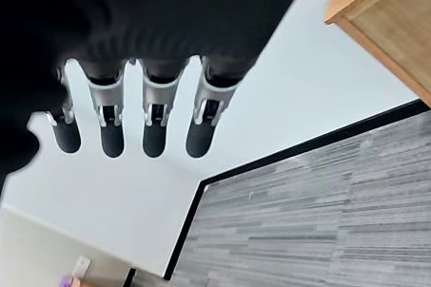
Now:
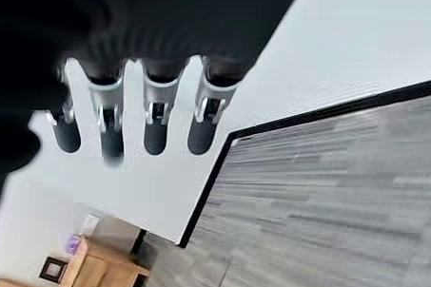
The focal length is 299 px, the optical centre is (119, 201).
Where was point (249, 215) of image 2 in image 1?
[220, 243]
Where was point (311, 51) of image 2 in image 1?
[249, 115]
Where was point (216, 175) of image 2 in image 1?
[193, 215]
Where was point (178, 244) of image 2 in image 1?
[163, 277]
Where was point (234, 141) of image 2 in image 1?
[206, 186]
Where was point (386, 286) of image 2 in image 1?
[318, 276]
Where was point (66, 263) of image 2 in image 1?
out of view
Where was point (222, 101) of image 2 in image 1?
on the gripper
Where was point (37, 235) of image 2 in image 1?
[32, 276]
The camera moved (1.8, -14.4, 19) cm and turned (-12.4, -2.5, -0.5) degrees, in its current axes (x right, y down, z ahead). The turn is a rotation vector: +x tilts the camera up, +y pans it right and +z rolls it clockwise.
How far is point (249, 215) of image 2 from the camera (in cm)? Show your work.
Match in image 1: (220, 243)
Lens distortion: small
With the camera's turn undone = (220, 243) rotated by (12.4, 2.5, 0.5) degrees = (234, 179)
Parallax in y = 179 - 215 = -36 px
Pixels from centre = 179 - 201 = -22 px
Depth = (focal length * move down - pixels from centre * move ahead) / parallax = (299 * (-14.4) - (-22) * 19) / (-36) = (-4305.6 - (-418)) / (-36) = -3887.6 / (-36) = 108.0 cm
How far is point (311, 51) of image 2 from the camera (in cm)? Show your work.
Match in image 1: (249, 115)
Lens distortion: small
With the camera's turn undone = (249, 115) rotated by (12.4, 2.5, 0.5) degrees = (279, 38)
Parallax in x = 279 - 311 = -32 px
Pixels from centre = 279 - 119 = 160 px
Depth = (focal length * move right - pixels from centre * move ahead) / parallax = (299 * 1.8 - 160 * 19) / (-32) = (538.2 - 3040) / (-32) = -2501.8 / (-32) = 78.2 cm
